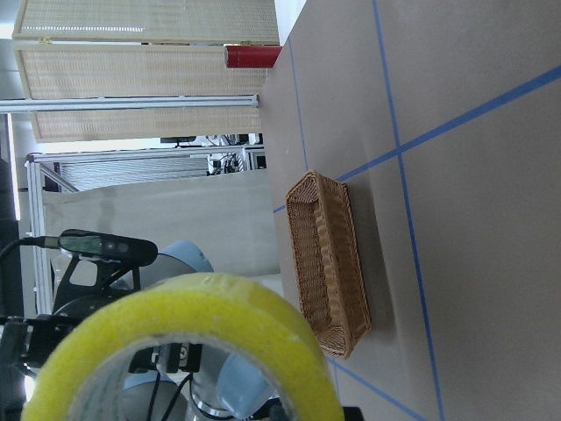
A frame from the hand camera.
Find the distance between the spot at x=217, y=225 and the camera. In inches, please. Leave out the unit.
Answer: 73.4
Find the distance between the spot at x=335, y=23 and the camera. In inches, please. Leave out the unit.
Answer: 29.2
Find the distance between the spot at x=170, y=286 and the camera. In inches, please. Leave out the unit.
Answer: 4.7
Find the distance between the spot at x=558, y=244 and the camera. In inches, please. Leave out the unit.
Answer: 14.1
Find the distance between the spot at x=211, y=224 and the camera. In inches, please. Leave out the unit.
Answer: 73.3
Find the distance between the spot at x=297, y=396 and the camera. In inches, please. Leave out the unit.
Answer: 4.3
